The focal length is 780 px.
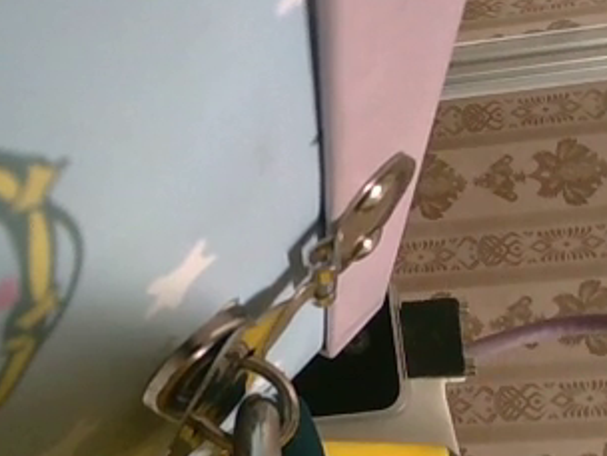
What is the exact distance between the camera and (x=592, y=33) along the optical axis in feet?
2.49

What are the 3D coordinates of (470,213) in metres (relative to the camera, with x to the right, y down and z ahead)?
(0.160, -0.014, 0.755)

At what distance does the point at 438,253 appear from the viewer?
29.44 inches

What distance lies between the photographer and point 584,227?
733 mm

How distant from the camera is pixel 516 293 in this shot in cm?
72.4

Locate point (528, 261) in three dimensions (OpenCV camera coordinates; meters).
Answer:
(0.209, 0.031, 0.731)

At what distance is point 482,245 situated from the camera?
74.4cm

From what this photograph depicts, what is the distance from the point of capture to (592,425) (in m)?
0.68

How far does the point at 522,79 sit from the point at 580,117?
6.7 cm

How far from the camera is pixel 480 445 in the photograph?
2.250 feet

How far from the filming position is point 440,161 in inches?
30.64

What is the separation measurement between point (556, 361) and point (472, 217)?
154mm

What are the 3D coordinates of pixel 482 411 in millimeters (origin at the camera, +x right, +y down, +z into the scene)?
(158, 162, 694)

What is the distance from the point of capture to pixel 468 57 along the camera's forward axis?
0.78m

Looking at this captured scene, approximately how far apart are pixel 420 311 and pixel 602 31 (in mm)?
625
